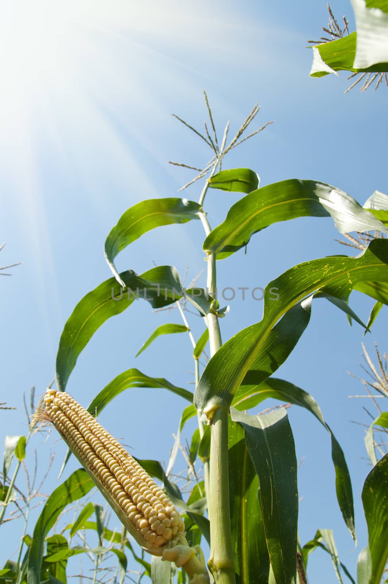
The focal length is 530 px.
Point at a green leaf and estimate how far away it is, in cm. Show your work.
Location: (306, 402)
Edges: (253, 370), (354, 541)
Span in the image = sqrt((354 - 253)^2 + (541 - 370)^2) = 199 px
Real span ≈ 36.0 cm
Distance = focal length * real span / span in the image = 530 * 36.0 / 199 = 95.9 cm
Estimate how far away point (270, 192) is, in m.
1.05
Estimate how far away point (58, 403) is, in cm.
74.6
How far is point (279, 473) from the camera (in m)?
0.72
